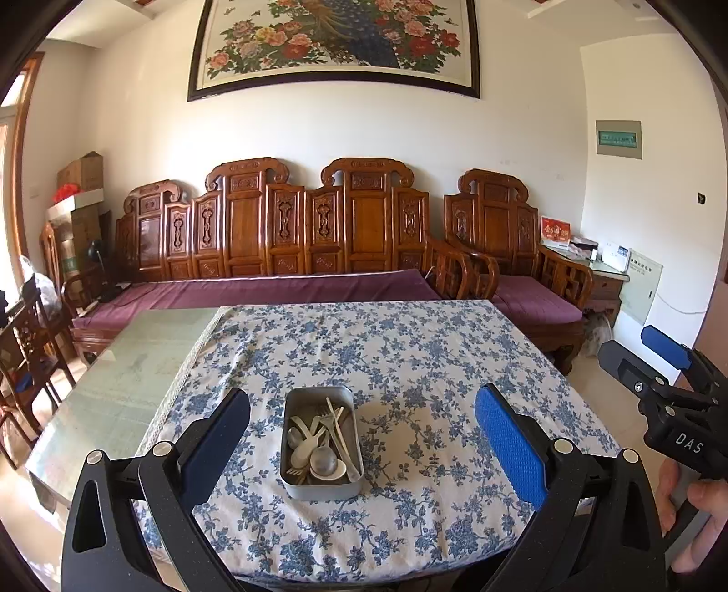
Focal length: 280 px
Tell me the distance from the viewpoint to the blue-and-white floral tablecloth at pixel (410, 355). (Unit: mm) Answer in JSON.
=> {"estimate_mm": 696}
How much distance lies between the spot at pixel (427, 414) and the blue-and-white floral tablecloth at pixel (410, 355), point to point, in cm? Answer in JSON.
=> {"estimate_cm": 19.8}
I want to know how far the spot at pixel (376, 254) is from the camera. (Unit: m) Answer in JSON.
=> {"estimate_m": 1.559}
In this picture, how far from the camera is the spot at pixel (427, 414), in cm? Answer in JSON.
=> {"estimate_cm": 52.1}
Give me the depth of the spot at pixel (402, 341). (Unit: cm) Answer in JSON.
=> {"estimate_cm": 75.6}
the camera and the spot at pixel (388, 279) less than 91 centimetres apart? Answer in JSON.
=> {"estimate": false}
